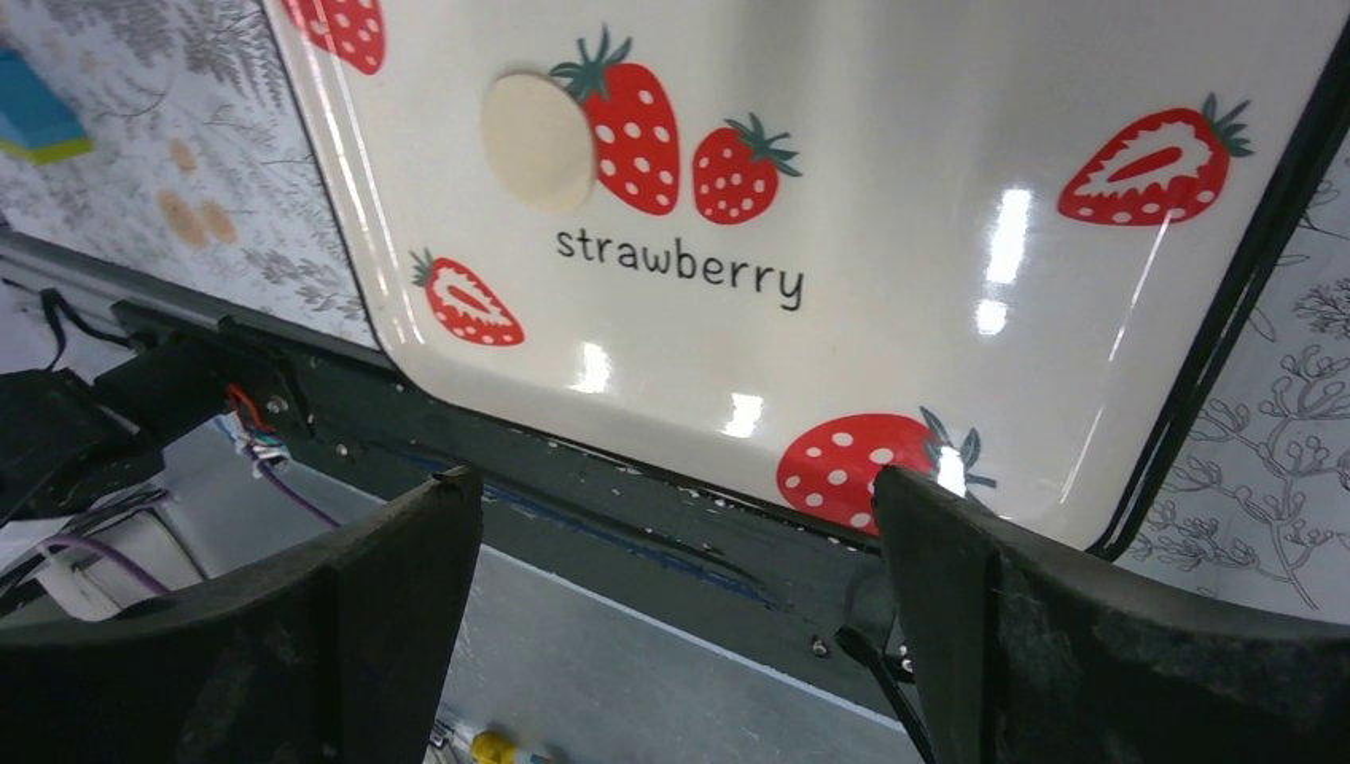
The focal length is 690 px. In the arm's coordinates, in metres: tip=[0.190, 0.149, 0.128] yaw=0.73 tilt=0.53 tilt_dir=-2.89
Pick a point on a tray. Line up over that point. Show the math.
Tray: at (785, 245)
Going straight down, the gripper lands at: (843, 253)
Offset right in the picture ≈ -0.020 m
Offset up in the picture ≈ -0.002 m
Picture right, in the arm's axes = (cos(yaw), sin(yaw)) = (cos(0.73), sin(0.73)) = (0.745, 0.667)
Picture up, in the arm's axes = (-sin(yaw), cos(yaw)) = (-0.667, 0.745)
Move = offset right * picture right + offset up * picture up = -0.020 * (0.745, 0.667) + (-0.002) * (-0.667, 0.745) = (-0.014, -0.015) m
Goal = tip + move = (0.190, 0.149) + (-0.014, -0.015) = (0.176, 0.134) m
Length of the move = sqrt((-0.014)^2 + (-0.015)^2) = 0.021 m
Lined up before moving (within 0.02 m)? 0.021 >= 0.02, so no
